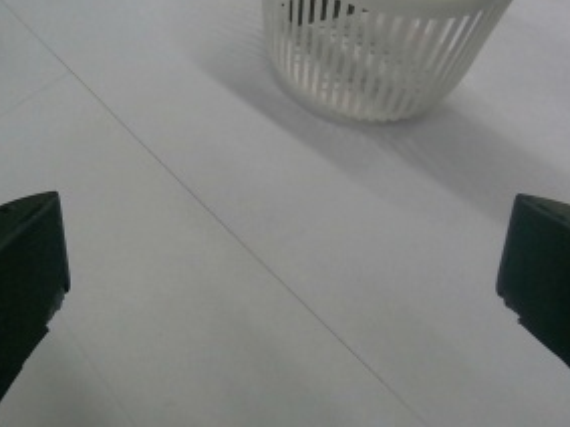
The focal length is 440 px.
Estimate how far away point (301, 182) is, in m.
0.245
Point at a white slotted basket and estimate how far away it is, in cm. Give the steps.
Location: (373, 59)
Edge pixels: (264, 32), (488, 32)
Span in the image = 488 - 264 = 224 px
Real span ≈ 11.7 cm
Distance from the camera = focal length * real span / span in the image = 440 * 11.7 / 224 = 23.0 cm
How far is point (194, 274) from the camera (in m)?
0.222
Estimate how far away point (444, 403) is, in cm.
18.6
